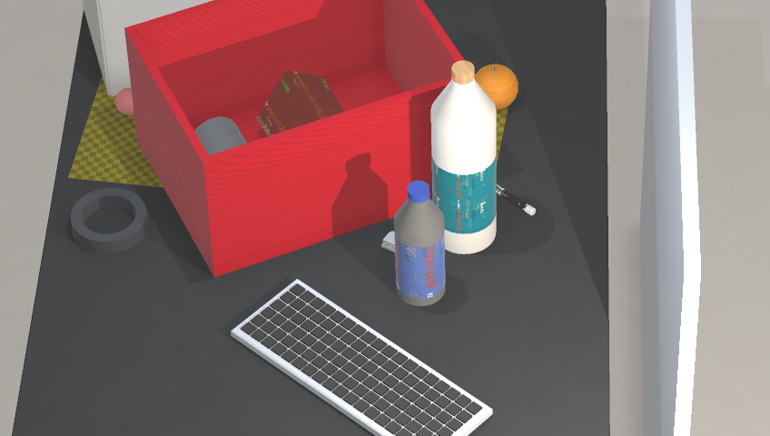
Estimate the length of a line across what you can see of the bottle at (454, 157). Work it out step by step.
Physical size ≈ 8.7 cm
Endpoints: (431, 158), (496, 156)
Size in the image = √((496 − 431)² + (158 − 156)²) = 65 px
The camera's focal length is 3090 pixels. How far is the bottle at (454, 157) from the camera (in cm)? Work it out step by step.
Distance = focal length × physical size ÷ size in the image = 3090 × 8.7 ÷ 65 = 413.6 cm
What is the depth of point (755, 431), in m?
4.997
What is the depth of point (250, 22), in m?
4.388
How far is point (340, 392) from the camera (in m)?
4.098
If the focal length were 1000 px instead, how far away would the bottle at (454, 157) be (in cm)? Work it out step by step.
Distance = focal length × physical size ÷ size in the image = 1000 × 8.7 ÷ 65 = 133.8 cm
